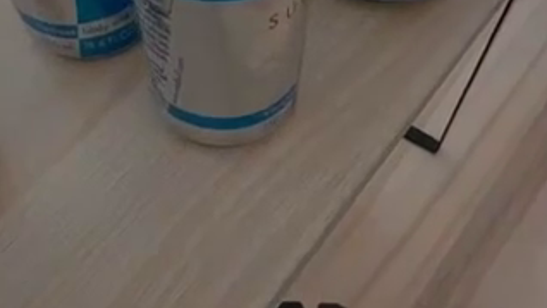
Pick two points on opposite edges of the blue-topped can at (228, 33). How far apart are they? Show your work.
True span ≈ 4.6 cm
Edge pixels: (143, 33), (303, 33)
Span in pixels = 303 − 143 = 160 px
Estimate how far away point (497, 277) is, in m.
0.336
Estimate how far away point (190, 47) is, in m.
0.152
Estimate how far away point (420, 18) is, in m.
0.226
